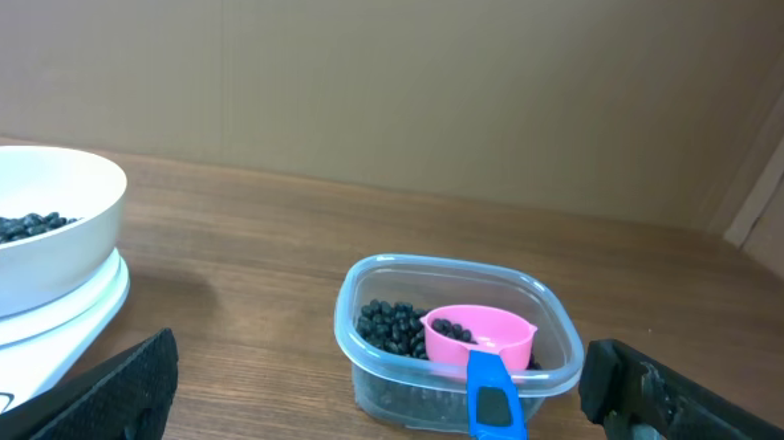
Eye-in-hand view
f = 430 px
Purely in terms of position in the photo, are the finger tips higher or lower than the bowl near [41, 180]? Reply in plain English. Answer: In the photo, the finger tips appear lower than the bowl near [41, 180].
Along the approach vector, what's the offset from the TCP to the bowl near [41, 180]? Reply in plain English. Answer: Approx. 25.9 centimeters.
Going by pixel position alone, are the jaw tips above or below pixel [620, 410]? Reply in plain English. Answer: The jaw tips appear above pixel [620, 410] in the photo.
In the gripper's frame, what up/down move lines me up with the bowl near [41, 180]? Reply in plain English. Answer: The gripper's vertical error to the bowl near [41, 180], expressed in its own frame, is 6.2 centimeters down.
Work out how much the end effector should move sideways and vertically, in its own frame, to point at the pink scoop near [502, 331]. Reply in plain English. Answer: Move 8.3 centimeters to the right and 14.5 centimeters down.
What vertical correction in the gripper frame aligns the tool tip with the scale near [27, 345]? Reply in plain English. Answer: The gripper's vertical error to the scale near [27, 345], expressed in its own frame, is 12.7 centimeters down.
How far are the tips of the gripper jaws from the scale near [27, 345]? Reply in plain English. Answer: The gap is 29.7 centimeters.
